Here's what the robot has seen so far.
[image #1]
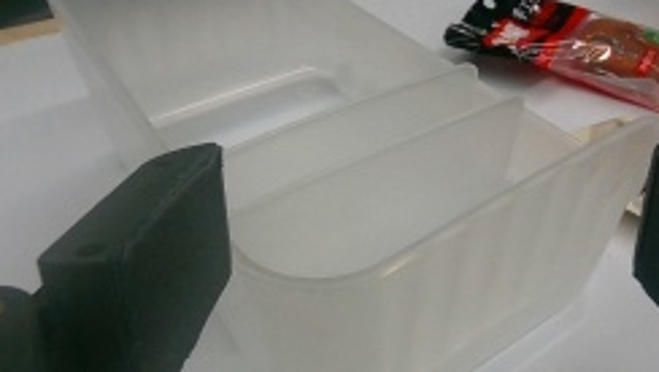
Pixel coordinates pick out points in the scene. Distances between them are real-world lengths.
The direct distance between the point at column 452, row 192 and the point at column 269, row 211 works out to 3.3 inches.
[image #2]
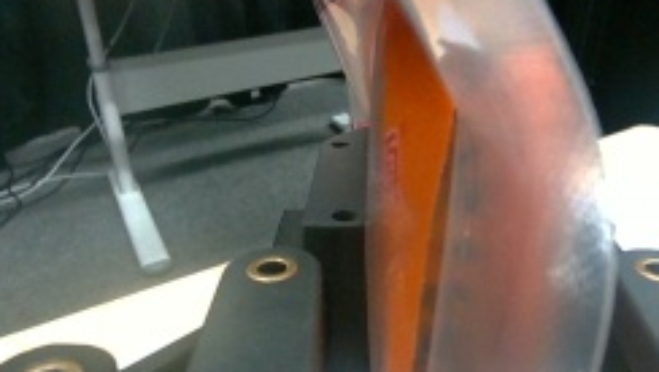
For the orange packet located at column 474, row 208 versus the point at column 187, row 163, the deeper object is the point at column 187, row 163.
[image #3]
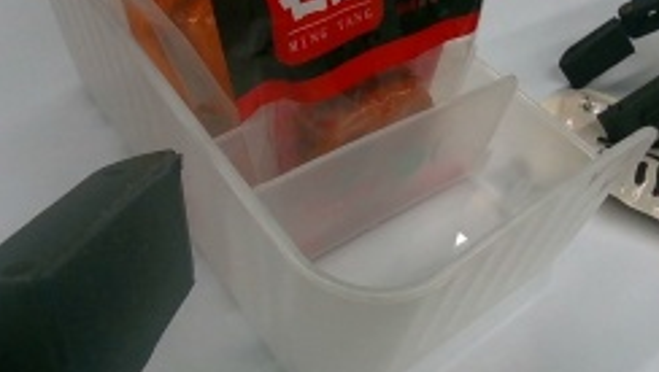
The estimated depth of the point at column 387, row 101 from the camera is 8.0 inches.
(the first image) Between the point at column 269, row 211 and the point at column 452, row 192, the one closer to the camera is the point at column 269, row 211.
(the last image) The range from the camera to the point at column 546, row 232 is 7.1 inches.
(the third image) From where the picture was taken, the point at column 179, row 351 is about 8.2 inches away.
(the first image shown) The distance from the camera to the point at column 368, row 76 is 12.4 inches.
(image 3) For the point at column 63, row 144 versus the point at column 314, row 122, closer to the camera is the point at column 314, row 122.
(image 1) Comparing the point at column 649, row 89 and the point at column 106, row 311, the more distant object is the point at column 649, row 89.
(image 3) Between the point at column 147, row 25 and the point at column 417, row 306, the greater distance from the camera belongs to the point at column 147, row 25.
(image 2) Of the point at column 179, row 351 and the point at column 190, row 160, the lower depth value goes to the point at column 179, row 351.
